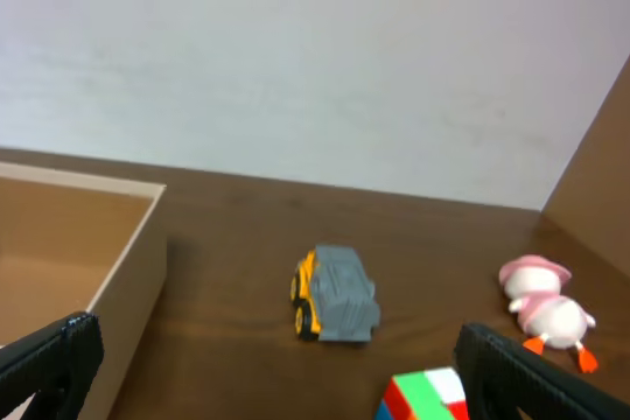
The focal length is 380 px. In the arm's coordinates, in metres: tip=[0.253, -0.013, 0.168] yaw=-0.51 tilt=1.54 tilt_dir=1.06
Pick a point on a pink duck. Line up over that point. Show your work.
Pink duck: at (545, 306)
Going straight down, the gripper lands: below the picture
Error right in the picture ≈ 0.268 m
Error up in the picture ≈ 0.209 m
Picture right, in the arm's axes = (cos(yaw), sin(yaw)) = (cos(-0.51), sin(-0.51)) = (0.873, -0.488)
Picture up, in the arm's axes = (-sin(yaw), cos(yaw)) = (0.488, 0.873)
Move = error right · picture right + error up · picture up = 0.268 · (0.873, -0.488) + 0.209 · (0.488, 0.873) = (0.336, 0.052) m
Goal = tip + move = (0.253, -0.013) + (0.336, 0.052) = (0.589, 0.039) m
Length of the move = √(0.336² + 0.052²) = 0.340 m
Lined up before moving (within 0.02 m)? 0.340 ≥ 0.02, so no
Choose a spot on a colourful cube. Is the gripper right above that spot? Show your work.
Colourful cube: at (429, 394)
Going straight down, the gripper lands: below the picture
Error right in the picture ≈ 0.113 m
Error up in the picture ≈ 0.097 m
Picture right, in the arm's axes = (cos(yaw), sin(yaw)) = (cos(-0.51), sin(-0.51)) = (0.873, -0.488)
Picture up, in the arm's axes = (-sin(yaw), cos(yaw)) = (0.488, 0.873)
Move = error right · picture right + error up · picture up = 0.113 · (0.873, -0.488) + 0.097 · (0.488, 0.873) = (0.146, 0.030) m
Goal = tip + move = (0.253, -0.013) + (0.146, 0.030) = (0.399, 0.017) m
Length of the move = √(0.146² + 0.030²) = 0.149 m
Lined up (within 0.02 m)? 0.149 ≥ 0.02, so no
